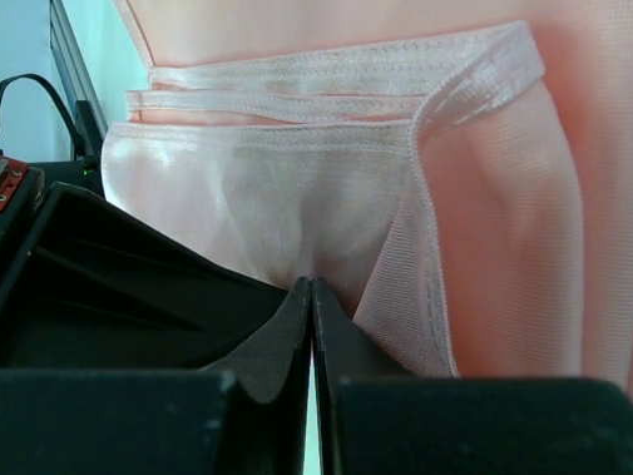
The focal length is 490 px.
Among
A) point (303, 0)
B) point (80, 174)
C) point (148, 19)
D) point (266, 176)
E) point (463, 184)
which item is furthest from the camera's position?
point (80, 174)

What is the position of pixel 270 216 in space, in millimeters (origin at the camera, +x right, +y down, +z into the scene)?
(-16, -7, 166)

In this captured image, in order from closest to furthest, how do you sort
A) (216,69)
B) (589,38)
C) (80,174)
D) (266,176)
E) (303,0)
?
(589,38), (303,0), (266,176), (216,69), (80,174)

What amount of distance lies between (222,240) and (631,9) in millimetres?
151

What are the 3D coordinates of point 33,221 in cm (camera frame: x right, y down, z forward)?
(-7.1, -0.4, 12.3)

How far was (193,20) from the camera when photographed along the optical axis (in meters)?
0.195

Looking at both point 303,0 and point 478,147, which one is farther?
point 303,0

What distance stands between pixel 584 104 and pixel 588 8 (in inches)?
0.62

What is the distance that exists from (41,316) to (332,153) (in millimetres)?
85

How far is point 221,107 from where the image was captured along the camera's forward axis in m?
0.185

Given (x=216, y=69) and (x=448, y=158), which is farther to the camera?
(x=216, y=69)

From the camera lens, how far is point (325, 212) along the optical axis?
0.143 m

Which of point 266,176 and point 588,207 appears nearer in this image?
point 588,207

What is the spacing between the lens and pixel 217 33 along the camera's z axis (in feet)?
0.603

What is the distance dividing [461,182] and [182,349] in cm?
8.2

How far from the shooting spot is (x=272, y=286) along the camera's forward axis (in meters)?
0.162

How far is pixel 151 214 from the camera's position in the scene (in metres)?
0.235

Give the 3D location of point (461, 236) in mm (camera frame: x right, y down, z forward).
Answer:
(31, 0, 105)

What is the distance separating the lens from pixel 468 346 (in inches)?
4.17

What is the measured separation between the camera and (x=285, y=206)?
0.158m

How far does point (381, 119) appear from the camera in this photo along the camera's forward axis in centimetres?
12.2

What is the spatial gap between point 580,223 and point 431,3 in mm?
57

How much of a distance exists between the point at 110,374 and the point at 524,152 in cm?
8.2
